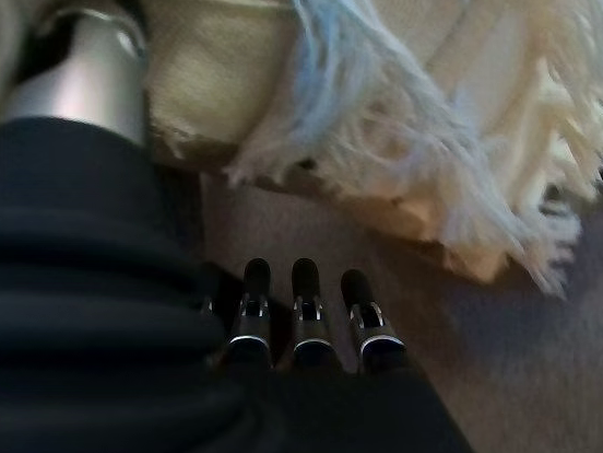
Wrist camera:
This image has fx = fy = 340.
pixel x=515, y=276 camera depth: 34.1 cm.
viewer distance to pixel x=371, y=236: 39.3 cm.
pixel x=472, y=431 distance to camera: 34.6 cm.
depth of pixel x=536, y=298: 33.3 cm.
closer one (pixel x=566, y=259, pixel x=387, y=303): Pixel x=566, y=259.
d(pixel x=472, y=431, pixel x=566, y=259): 17.4 cm.
